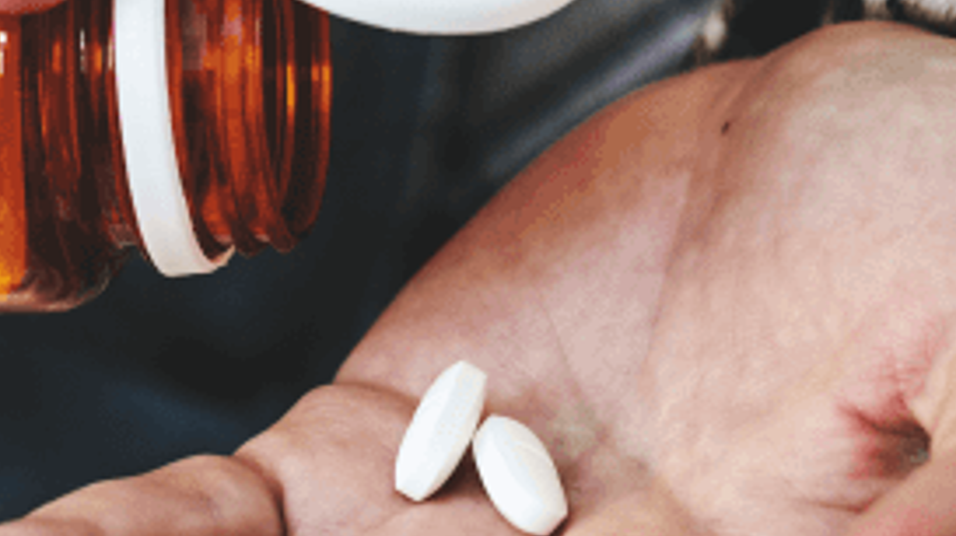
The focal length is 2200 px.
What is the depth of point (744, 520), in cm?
23.2
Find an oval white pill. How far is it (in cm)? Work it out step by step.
Pixel: (439, 432)
Edge pixels: (407, 499), (470, 362)
Span in the image = sqrt((470 - 407)^2 + (499 - 362)^2) = 151 px
True span: about 1.7 cm
Depth = focal length * true span / span in the image = 2200 * 1.7 / 151 = 24.8 cm
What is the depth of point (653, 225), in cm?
28.6
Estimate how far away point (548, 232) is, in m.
0.292
